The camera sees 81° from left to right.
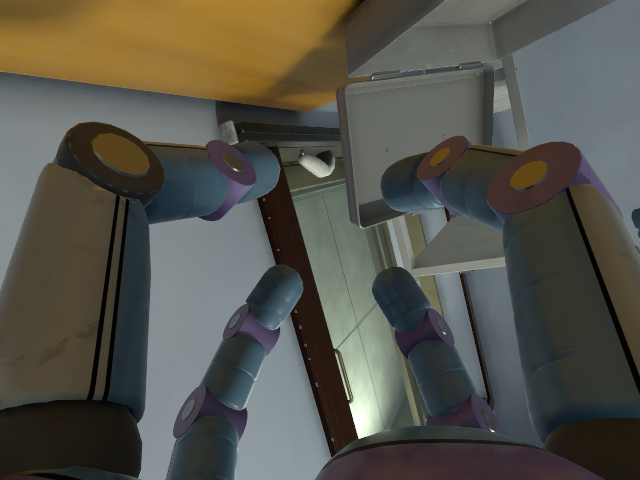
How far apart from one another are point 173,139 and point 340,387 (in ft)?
1.636

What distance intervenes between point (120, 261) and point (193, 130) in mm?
475

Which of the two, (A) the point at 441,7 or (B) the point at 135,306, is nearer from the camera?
(B) the point at 135,306

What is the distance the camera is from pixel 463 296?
1.853 meters

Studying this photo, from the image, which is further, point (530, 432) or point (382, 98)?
point (530, 432)

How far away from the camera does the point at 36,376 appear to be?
0.050 m

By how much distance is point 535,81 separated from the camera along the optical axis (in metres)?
1.597

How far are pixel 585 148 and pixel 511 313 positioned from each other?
825mm

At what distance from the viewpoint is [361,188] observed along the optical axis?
47.2 centimetres

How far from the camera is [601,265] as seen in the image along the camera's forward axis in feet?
0.202

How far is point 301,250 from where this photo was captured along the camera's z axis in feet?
2.111

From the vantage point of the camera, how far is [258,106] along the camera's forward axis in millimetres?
633

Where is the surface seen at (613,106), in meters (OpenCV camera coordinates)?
(1.182, -0.538, 1.497)

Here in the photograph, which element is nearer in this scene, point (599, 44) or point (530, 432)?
point (599, 44)

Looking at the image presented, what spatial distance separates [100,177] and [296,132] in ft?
1.979

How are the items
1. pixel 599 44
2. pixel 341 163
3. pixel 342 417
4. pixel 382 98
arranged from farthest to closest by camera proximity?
pixel 599 44 > pixel 341 163 > pixel 342 417 > pixel 382 98

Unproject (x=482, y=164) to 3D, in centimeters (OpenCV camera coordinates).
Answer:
(4.5, -2.1, 10.3)

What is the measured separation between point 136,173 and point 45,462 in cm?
5.8

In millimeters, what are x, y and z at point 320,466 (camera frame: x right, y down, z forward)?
(1, 372, 610)

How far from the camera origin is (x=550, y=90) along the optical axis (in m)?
1.580

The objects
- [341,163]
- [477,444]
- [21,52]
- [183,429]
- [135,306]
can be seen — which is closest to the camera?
[477,444]

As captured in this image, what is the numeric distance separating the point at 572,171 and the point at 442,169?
0.146 ft

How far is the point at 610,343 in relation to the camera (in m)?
0.053
